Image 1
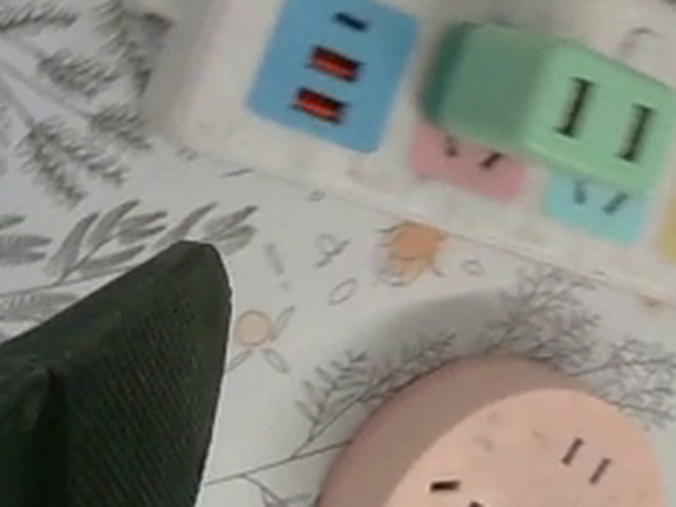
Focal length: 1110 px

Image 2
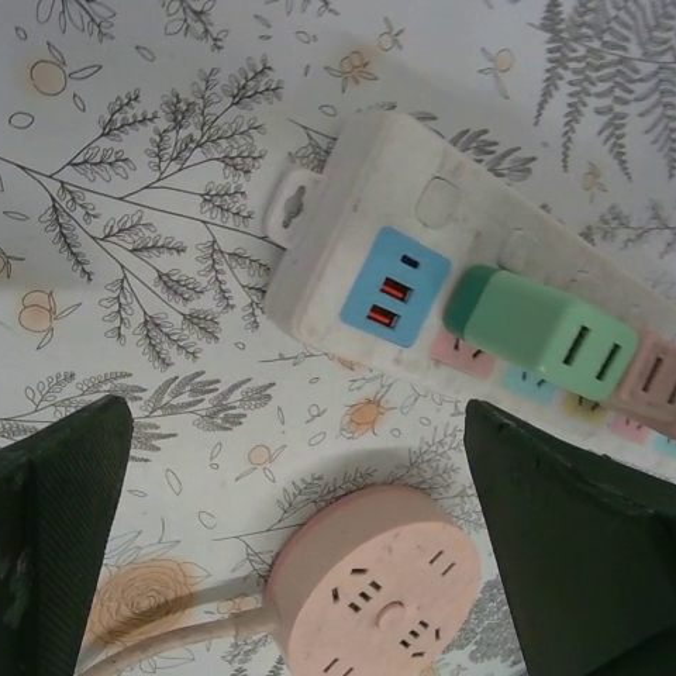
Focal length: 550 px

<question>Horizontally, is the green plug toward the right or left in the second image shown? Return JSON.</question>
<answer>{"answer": "right"}</answer>
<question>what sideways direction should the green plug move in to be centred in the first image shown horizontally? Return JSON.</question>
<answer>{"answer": "left"}</answer>
